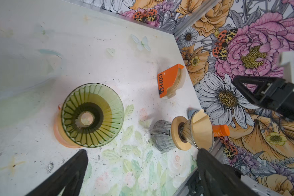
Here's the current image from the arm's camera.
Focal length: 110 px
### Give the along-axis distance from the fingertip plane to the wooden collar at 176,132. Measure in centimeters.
19.8 cm

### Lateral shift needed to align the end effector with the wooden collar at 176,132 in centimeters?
10.9 cm right

